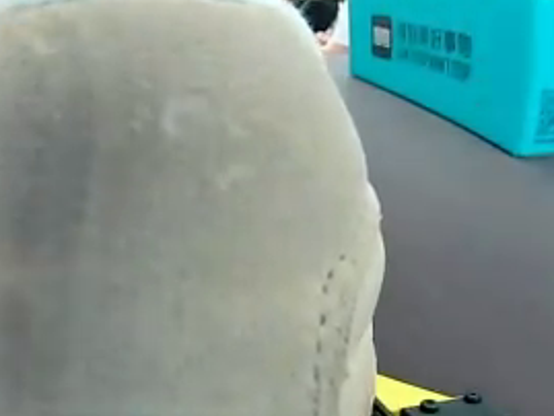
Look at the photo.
### Which lies at the greater depth: the surface at (x=507, y=118) or the surface at (x=147, y=114)?
the surface at (x=507, y=118)

### What's the depth to the surface at (x=338, y=31)? Roughly is fine. Say it as you would aloud.
two hundred eleven centimetres

### Straight-line distance, the surface at (x=147, y=114) to the surface at (x=338, y=31)? Roughly is fine. Say it as you would aloud.
two hundred twenty-nine centimetres

### Which one's nearer, the surface at (x=50, y=326) or the surface at (x=443, y=231)?
the surface at (x=50, y=326)

### Pick the farther one: the surface at (x=462, y=204) or the surface at (x=495, y=149).
the surface at (x=495, y=149)

